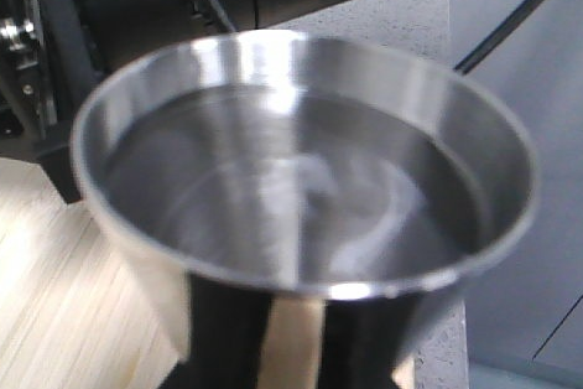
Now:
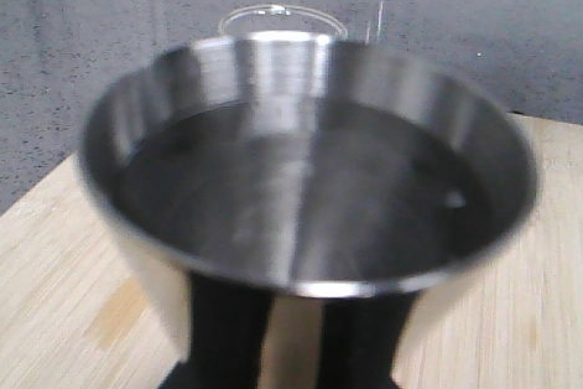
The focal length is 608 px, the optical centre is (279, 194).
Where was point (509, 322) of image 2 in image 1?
[108, 359]
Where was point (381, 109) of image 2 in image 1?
moved
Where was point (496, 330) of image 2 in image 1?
[88, 371]
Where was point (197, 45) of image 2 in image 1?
moved
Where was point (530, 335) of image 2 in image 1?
[126, 373]
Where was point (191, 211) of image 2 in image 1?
moved
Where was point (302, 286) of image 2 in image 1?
moved
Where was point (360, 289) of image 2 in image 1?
moved
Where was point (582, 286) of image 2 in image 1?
hidden
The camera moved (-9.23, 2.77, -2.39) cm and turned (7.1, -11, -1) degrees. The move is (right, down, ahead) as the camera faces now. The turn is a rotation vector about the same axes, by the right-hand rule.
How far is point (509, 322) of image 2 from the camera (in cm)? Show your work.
Same point in image 1: (108, 359)
Lens distortion: small
Without the rotation = (108, 359) rotated by (-7.1, 11, 1) degrees = (221, 434)
Parallax in x = 221 - 509 = -288 px
Pixels from centre = 221 - 279 = -58 px
Depth = (focal length × move right - pixels from centre × move ahead) / parallax = (608 × (-9.23) - (-58) × (-2.39)) / (-288) = (-5611.84 - 138.62) / (-288) = -5750.46 / (-288) = 20.0 cm
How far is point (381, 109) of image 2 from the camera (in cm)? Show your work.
Same point in image 1: it moved, so can't triangulate
Estimated depth ≈ 9.5 cm
